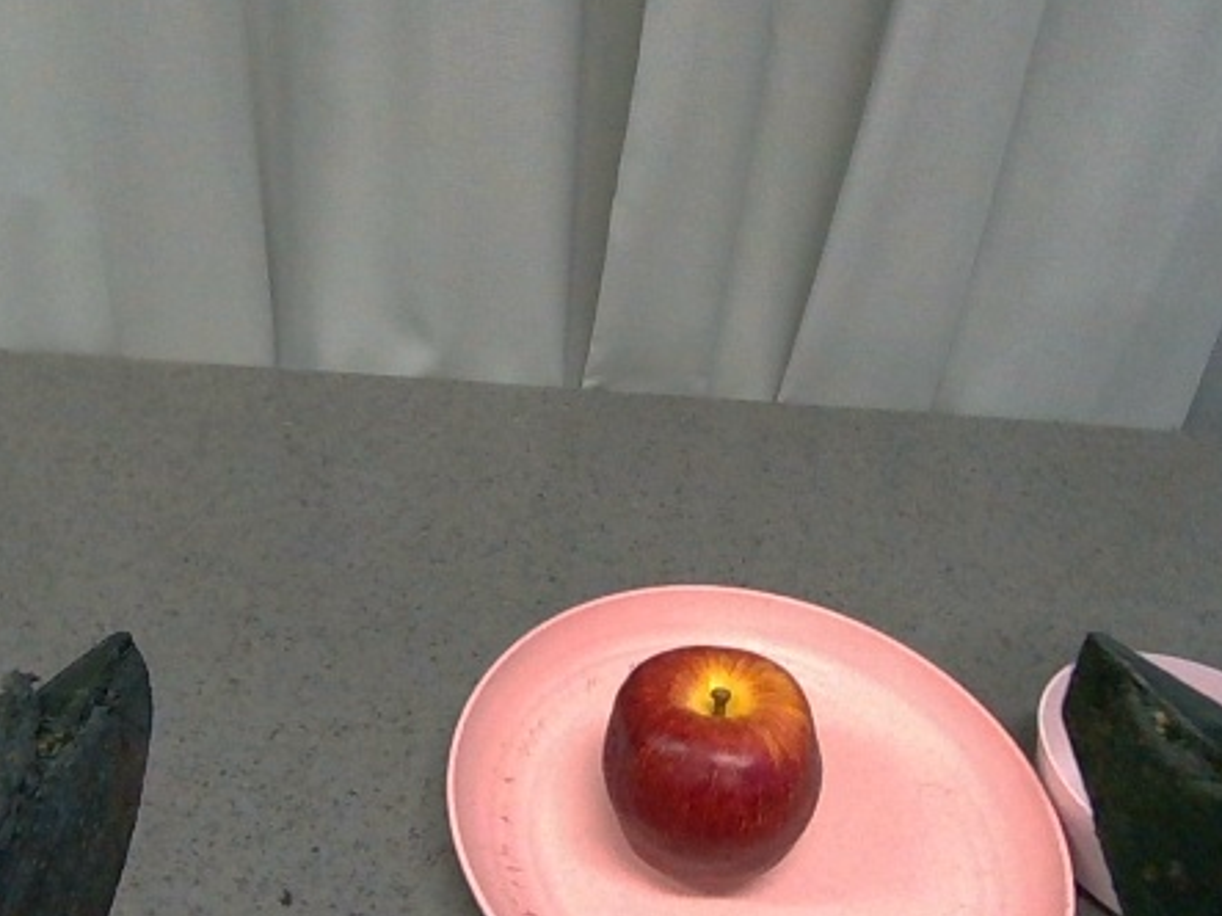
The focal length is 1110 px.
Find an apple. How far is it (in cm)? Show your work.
Position in the image: (707, 754)
Edges: (711, 646), (711, 889)
Apparent size = 889 - 646 = 243 px
Physical size ≈ 8.4 cm
Depth = focal length * physical size / apparent size = 1110 * 8.4 / 243 = 38.4 cm
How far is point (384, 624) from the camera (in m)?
0.519
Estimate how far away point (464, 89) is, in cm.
61.2
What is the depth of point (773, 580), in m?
0.562
